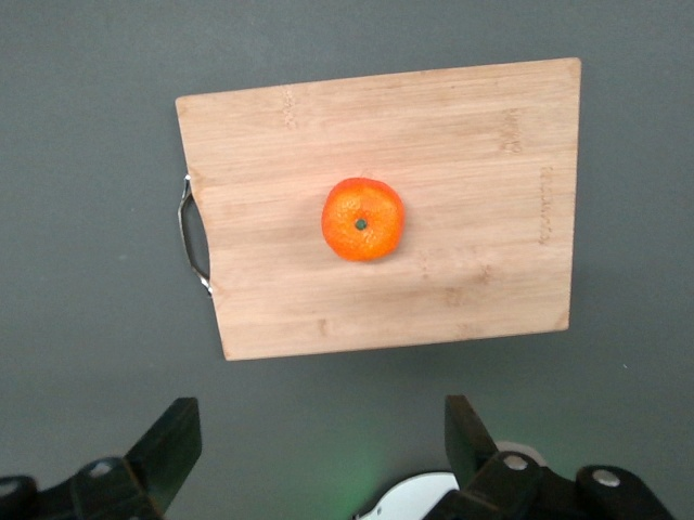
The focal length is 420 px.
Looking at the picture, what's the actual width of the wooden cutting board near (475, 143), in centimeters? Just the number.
32.6
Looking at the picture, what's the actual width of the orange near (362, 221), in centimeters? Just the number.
6.3
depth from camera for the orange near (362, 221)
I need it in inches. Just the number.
12.3
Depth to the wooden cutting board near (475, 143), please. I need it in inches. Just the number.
13.9
